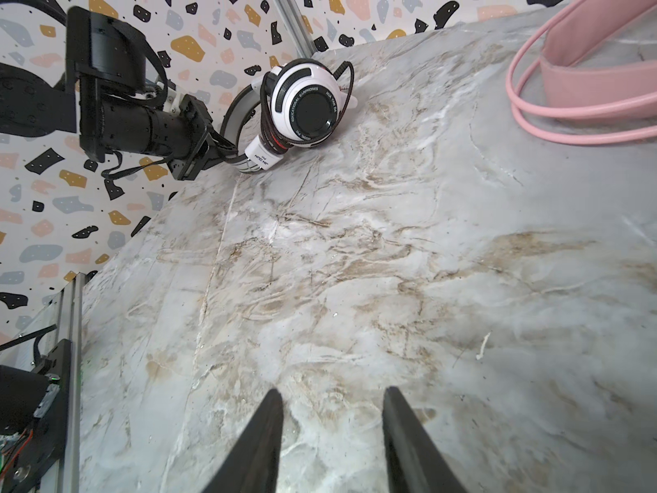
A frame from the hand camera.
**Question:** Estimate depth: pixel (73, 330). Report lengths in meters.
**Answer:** 0.450 m

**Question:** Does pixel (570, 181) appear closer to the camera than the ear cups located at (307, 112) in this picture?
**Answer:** Yes

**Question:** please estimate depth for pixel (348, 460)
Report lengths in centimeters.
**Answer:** 17.1 cm

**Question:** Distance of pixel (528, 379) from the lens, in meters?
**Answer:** 0.151 m

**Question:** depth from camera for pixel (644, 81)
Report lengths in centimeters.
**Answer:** 17.2 cm

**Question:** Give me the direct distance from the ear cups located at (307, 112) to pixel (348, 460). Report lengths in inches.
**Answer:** 13.2 in

